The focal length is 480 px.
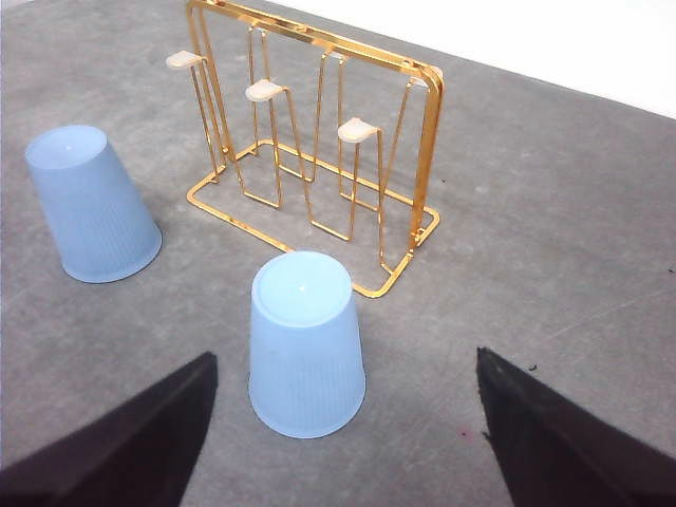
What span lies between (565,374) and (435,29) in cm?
56.8

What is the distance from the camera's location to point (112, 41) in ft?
2.380

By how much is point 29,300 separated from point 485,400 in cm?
39.8

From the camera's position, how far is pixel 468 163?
53.9 cm

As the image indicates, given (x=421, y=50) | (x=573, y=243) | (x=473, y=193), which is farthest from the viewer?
(x=421, y=50)

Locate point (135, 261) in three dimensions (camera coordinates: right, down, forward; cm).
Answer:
(-18.0, 0.8, 40.9)

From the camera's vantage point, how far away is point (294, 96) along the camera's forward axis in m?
0.630

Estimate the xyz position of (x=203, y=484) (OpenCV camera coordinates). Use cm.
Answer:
(-8.9, 14.3, 29.6)

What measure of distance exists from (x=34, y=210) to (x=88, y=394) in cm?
22.5

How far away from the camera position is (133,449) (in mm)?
83

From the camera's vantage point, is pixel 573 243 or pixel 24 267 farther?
pixel 573 243

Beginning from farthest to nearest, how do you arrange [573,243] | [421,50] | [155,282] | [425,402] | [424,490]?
[421,50] → [573,243] → [155,282] → [425,402] → [424,490]

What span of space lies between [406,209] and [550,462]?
1.313 feet

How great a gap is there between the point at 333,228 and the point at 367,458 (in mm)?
217

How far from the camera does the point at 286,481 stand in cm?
30.0

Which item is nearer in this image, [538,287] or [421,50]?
[538,287]

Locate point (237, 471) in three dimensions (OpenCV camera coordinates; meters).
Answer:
(-0.069, 0.138, 0.303)

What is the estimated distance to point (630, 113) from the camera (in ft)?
2.036

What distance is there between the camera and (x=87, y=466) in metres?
0.073

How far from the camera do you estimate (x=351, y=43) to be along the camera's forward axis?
0.334m

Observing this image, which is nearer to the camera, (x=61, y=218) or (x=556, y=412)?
(x=556, y=412)

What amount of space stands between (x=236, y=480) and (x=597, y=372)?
10.58 inches

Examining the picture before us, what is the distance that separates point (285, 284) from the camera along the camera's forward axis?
272 mm
